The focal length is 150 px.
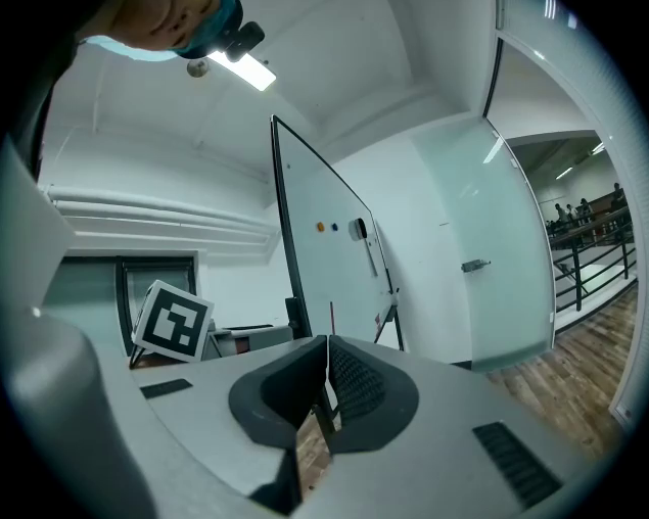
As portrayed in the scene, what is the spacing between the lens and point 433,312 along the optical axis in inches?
45.67

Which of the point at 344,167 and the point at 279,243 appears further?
the point at 279,243

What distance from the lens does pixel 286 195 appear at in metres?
0.361

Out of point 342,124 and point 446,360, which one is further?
point 342,124

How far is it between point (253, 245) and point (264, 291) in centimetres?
71.7

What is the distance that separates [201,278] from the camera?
150.4 centimetres

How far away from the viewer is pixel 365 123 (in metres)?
1.622

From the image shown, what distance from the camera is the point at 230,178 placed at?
200.3 centimetres

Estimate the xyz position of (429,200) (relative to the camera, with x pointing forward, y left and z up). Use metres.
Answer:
(1.179, -0.945, 0.531)

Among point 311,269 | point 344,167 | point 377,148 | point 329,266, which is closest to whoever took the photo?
point 311,269

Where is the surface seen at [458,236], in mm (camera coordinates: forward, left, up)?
(1048, -1126, 195)

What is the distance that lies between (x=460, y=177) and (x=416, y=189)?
427 millimetres

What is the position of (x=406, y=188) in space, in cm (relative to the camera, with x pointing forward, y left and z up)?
(129.5, -77.9, 68.1)

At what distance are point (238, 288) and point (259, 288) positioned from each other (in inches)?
12.65

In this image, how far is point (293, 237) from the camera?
1.140ft

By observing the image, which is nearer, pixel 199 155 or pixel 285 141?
pixel 285 141

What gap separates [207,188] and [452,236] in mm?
2832

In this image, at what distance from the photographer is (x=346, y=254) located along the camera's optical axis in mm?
607

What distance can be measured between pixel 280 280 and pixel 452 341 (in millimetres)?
2199

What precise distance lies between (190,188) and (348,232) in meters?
2.114

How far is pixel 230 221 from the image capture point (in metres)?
1.606

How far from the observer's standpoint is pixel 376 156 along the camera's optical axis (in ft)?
4.755

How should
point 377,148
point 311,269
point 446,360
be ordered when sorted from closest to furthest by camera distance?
point 311,269
point 446,360
point 377,148
